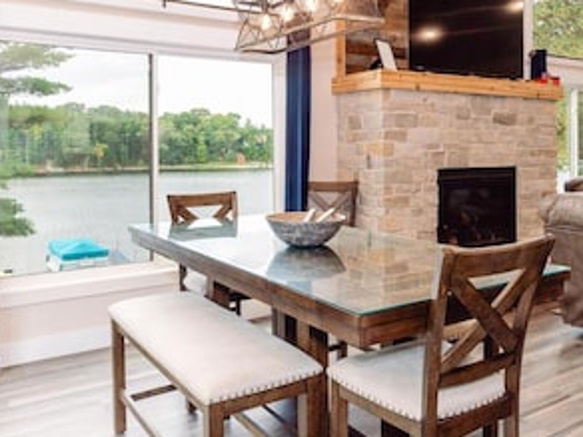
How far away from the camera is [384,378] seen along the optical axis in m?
1.90

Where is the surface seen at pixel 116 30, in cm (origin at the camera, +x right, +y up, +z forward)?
(-110, 121, 388)

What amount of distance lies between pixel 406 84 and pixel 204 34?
58.3 inches

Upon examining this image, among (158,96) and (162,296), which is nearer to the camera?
(162,296)

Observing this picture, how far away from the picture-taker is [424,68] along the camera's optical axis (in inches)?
186

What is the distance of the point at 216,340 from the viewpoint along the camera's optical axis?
7.22 ft

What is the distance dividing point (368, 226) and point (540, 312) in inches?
55.5

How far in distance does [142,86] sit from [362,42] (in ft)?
5.69

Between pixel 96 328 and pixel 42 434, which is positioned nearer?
pixel 42 434

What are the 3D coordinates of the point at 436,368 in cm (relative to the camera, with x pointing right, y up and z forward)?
(40, -40, 167)

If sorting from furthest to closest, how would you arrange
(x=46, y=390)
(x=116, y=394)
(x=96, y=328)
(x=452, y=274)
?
(x=96, y=328)
(x=46, y=390)
(x=116, y=394)
(x=452, y=274)

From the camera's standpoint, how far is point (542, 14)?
6031 mm

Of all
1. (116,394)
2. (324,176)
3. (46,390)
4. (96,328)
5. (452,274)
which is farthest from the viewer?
(324,176)

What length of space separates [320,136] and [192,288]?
1478 mm

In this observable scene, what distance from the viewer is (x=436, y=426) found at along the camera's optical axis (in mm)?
1716

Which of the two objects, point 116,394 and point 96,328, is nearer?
point 116,394

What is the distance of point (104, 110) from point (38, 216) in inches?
30.4

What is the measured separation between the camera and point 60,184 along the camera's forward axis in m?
3.97

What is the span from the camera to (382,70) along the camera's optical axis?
4249mm

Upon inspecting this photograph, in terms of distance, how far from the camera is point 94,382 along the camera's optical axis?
3.45 m

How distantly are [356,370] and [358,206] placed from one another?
269 centimetres

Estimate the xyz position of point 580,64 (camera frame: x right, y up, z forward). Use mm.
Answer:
(3195, 1698, 6303)

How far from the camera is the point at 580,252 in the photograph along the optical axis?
356cm
